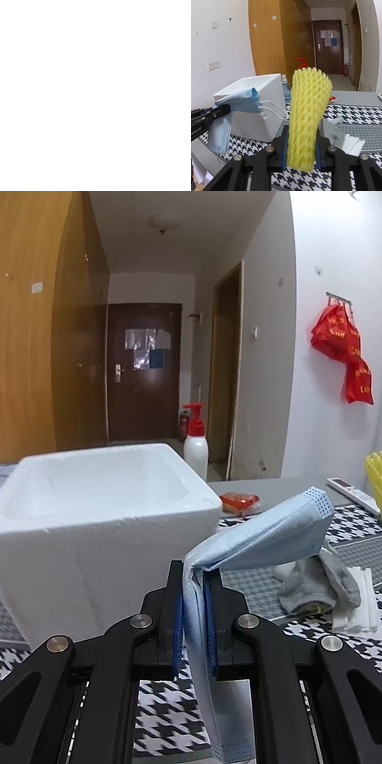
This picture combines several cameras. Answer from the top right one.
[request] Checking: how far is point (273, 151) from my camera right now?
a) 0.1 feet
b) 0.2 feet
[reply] b
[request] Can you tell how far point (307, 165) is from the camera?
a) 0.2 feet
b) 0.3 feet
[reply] b
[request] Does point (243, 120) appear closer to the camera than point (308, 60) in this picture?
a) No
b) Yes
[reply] b
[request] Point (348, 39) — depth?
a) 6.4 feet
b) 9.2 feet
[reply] b
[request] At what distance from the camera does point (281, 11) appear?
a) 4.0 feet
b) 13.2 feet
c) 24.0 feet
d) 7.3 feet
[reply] a
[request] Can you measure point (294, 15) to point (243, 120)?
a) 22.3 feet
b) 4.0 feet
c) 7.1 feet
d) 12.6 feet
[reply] c
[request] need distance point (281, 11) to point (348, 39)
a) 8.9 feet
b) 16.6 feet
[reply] a
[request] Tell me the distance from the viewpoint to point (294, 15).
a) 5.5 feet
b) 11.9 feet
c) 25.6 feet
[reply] a
